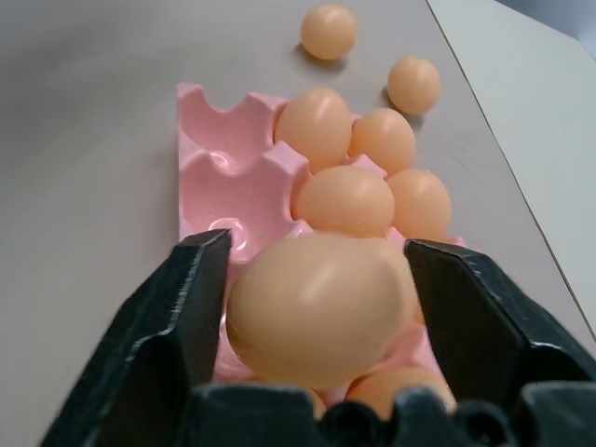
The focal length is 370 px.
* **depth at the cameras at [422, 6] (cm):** cameras not visible
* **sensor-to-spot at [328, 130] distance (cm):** 18.5
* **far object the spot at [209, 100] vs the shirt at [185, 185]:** no shirt visible
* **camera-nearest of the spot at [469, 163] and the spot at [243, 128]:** spot at [243, 128]
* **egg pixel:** [321, 307]
